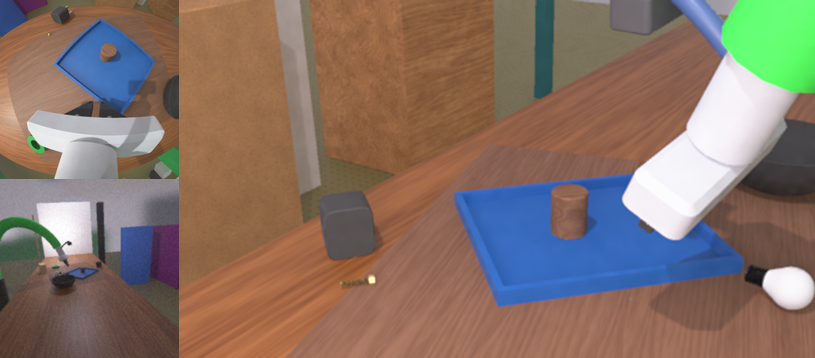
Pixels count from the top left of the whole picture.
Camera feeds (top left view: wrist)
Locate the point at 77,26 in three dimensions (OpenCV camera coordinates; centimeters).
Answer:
(-3.9, -16.6, 18.9)

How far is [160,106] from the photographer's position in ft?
0.60

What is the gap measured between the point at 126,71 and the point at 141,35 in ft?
0.43

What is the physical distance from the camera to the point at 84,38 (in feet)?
0.61

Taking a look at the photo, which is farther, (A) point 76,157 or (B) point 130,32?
(B) point 130,32

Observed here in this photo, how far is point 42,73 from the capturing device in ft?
0.63

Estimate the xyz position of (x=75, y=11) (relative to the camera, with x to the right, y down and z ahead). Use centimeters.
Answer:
(-5.5, -23.7, 19.0)

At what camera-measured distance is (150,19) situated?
0.599 feet

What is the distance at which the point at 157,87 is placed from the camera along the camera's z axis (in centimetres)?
18.3

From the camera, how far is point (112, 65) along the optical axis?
0.18m

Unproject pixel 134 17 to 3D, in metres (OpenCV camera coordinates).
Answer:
(0.135, -0.237, 0.184)

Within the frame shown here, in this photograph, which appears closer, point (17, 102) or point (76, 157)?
point (76, 157)

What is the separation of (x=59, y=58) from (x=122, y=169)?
0.37 metres

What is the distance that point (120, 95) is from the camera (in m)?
0.18

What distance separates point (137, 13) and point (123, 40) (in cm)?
16.1

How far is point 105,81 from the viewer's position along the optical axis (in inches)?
7.25

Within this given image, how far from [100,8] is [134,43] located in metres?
0.16

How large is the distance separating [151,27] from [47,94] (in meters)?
0.38

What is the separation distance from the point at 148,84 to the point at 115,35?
15.3 cm

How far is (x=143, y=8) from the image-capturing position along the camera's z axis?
2.704 feet
